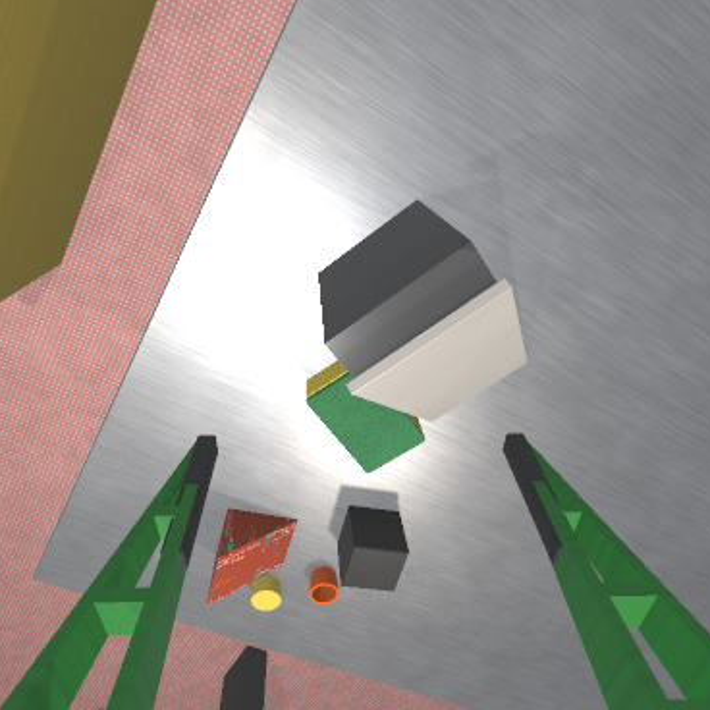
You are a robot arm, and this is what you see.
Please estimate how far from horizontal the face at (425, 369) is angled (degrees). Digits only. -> 44
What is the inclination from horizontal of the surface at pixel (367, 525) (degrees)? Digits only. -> 90
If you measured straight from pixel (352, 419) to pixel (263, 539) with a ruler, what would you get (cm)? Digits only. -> 17.7
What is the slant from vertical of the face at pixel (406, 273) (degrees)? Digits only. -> 1
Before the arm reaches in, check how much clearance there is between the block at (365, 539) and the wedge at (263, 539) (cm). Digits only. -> 5.1
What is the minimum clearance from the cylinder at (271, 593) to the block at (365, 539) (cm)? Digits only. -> 8.9
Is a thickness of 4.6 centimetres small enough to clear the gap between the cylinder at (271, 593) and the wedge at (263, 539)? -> no
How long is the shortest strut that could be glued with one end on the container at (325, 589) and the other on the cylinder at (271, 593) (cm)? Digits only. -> 3.4
